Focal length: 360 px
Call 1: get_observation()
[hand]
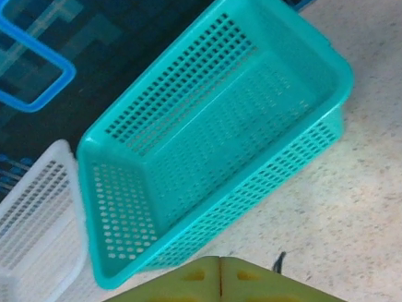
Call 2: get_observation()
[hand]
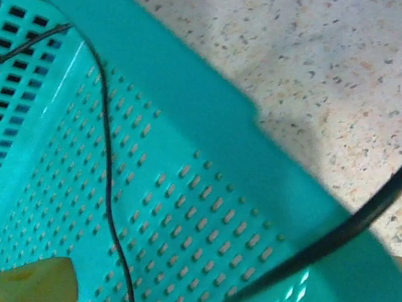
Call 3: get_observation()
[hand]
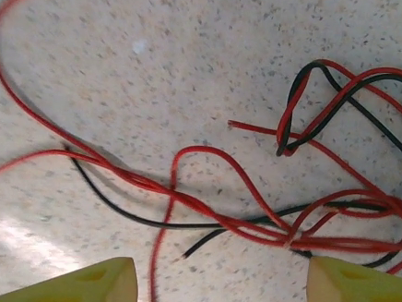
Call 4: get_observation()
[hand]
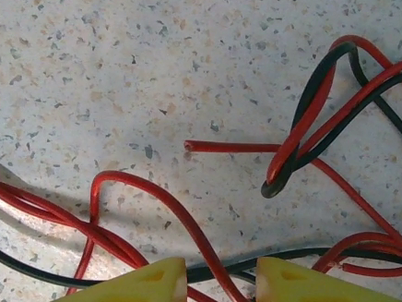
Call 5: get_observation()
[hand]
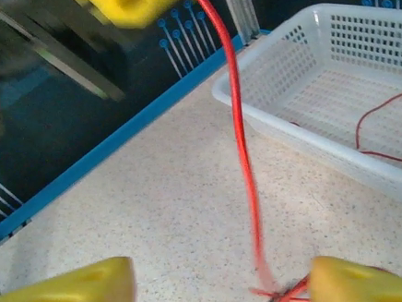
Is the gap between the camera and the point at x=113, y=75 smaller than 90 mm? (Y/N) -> N
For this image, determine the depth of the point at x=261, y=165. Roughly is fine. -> 545 mm
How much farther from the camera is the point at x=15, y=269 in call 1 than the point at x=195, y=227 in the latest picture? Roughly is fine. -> 196 mm
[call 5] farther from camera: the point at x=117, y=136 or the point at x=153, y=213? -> the point at x=117, y=136
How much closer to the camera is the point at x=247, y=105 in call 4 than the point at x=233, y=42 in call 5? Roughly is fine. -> 728 mm
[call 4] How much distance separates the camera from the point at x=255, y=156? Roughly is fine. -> 140 mm
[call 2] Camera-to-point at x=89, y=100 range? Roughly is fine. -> 242 mm
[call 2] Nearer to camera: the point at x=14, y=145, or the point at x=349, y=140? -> the point at x=349, y=140
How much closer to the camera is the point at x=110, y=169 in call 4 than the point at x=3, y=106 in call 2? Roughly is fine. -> 112 mm
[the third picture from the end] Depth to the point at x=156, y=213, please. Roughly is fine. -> 218 mm
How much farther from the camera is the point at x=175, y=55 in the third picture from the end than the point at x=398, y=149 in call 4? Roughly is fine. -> 79 mm
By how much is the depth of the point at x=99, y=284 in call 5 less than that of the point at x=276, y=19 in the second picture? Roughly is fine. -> 101 mm
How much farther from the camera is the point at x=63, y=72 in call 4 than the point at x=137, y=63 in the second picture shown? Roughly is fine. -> 45 mm
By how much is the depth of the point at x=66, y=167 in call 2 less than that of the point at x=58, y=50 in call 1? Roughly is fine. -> 287 mm
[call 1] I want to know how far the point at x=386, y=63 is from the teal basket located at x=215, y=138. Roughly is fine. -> 243 mm
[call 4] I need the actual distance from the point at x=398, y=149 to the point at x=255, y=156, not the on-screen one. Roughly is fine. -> 58 mm
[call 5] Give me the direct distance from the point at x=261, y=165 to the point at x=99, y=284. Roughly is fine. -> 481 mm
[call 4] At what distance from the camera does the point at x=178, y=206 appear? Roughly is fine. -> 130 mm
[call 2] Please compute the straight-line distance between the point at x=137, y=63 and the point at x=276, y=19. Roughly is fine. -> 115 mm
